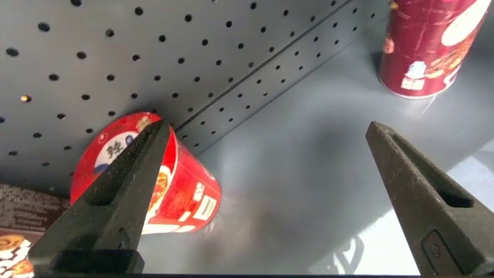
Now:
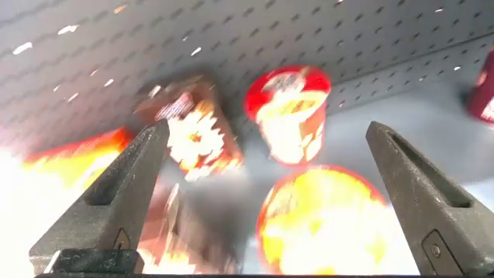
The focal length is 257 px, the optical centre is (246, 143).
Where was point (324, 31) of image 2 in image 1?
[145, 56]
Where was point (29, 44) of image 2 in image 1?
out of view
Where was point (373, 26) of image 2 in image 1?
[217, 24]
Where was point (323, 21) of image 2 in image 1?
[133, 44]
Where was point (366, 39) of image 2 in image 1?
[217, 43]
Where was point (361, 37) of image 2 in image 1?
[208, 43]
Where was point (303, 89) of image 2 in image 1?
hidden
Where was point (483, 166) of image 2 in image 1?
hidden
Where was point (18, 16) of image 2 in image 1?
out of view
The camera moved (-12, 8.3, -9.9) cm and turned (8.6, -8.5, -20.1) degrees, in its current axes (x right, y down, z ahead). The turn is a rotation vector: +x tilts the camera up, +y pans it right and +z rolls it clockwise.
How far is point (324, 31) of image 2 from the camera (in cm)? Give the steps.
Match in image 1: (145, 56)
Lens distortion: small
With the camera's turn undone = (145, 56) rotated by (-8.6, 8.5, 20.1) degrees = (216, 79)
Parallax in x = 216 − 324 = -108 px
Pixels from centre = 216 − 246 = -30 px
Depth = (focal length × move right − pixels from centre × move ahead) / parallax = (257 × (-12) − (-30) × (-9.9)) / (-108) = (-3084 − 297) / (-108) = -3381 / (-108) = 31.3 cm
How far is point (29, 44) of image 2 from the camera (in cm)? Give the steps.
Match in image 1: out of view, so can't triangulate
Estimated depth ≈ 27.6 cm
